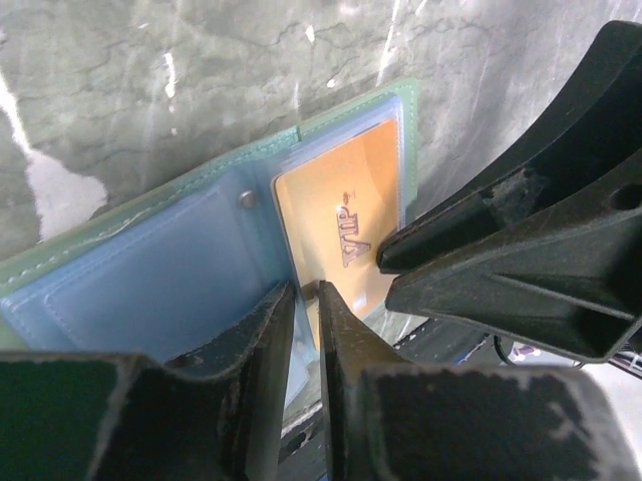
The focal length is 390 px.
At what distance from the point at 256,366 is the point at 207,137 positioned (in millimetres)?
71

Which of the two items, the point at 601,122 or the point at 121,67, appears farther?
the point at 601,122

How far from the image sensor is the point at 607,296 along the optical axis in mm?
131

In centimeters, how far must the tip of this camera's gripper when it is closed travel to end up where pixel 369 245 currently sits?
3.4

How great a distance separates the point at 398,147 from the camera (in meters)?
0.167

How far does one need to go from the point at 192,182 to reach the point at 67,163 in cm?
3.2

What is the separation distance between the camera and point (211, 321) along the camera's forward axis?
5.21 inches

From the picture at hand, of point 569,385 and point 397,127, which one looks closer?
point 569,385

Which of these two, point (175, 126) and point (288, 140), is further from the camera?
point (288, 140)

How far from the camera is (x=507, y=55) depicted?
0.206 m

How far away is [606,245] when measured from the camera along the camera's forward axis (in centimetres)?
12.4

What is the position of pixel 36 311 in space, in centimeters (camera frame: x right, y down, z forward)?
(-7.1, 1.7, 9.7)

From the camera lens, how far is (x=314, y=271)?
15.5 cm

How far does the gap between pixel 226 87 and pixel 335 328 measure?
2.91 inches

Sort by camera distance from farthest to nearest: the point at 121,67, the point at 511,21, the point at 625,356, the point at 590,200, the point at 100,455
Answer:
1. the point at 625,356
2. the point at 511,21
3. the point at 590,200
4. the point at 121,67
5. the point at 100,455

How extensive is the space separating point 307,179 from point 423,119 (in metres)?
0.073

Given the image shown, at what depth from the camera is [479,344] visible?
317 mm

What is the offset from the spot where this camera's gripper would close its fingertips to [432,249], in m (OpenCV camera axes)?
(0.046, -0.016, 0.016)

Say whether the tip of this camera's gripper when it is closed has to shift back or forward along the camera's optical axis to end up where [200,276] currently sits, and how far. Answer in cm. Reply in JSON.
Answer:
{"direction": "back", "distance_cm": 2.5}

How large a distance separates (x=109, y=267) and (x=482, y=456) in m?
0.103

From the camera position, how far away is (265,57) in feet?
0.383

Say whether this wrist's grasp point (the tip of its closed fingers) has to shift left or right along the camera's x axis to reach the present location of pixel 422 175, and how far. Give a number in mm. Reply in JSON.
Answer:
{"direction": "right", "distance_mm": 49}

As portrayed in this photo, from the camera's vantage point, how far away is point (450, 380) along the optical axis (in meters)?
0.033

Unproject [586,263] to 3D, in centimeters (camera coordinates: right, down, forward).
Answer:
(8.9, 0.7, 12.9)

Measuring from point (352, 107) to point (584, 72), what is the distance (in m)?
0.085

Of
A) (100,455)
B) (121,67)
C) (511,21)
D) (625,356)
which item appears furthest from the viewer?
(625,356)

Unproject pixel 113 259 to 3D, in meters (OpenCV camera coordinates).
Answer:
(-0.056, 0.004, 0.106)
